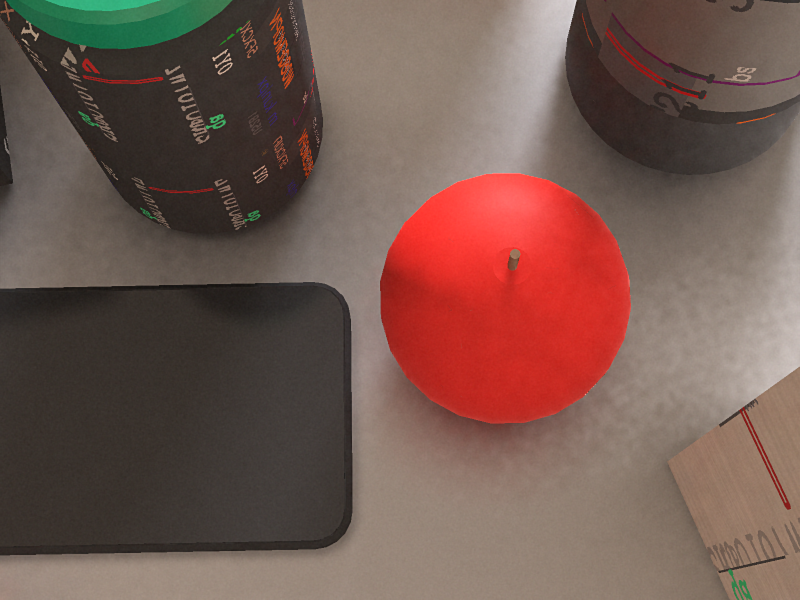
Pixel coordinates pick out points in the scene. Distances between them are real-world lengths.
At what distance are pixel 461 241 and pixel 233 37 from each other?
0.266 ft

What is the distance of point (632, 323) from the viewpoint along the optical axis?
380 millimetres

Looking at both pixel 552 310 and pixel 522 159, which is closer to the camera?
pixel 552 310

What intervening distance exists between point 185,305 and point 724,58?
0.547 feet

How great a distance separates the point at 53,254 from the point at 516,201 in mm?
149

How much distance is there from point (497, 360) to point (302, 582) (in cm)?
9.3

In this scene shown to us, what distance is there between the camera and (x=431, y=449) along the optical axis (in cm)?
37.1

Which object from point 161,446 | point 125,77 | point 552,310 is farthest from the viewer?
point 161,446

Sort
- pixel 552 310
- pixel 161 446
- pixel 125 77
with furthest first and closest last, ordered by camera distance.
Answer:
pixel 161 446, pixel 552 310, pixel 125 77

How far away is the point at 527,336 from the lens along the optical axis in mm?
319

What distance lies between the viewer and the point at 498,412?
33.4 cm

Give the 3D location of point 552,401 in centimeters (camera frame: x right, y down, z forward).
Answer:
(4.0, 2.6, 33.2)

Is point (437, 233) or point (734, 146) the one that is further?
point (734, 146)

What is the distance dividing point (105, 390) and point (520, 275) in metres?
0.130

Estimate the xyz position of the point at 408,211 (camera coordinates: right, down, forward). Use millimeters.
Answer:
(3, -27, 390)

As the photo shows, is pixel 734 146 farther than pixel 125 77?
Yes

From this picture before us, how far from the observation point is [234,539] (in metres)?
0.357

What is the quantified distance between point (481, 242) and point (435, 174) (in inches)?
2.97

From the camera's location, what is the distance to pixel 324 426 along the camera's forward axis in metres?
0.365

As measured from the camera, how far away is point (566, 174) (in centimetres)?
39.3

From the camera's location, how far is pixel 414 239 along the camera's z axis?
0.333 metres

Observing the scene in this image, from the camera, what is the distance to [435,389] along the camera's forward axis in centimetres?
33.5

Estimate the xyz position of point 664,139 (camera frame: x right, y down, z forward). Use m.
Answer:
(0.077, -0.047, 0.370)
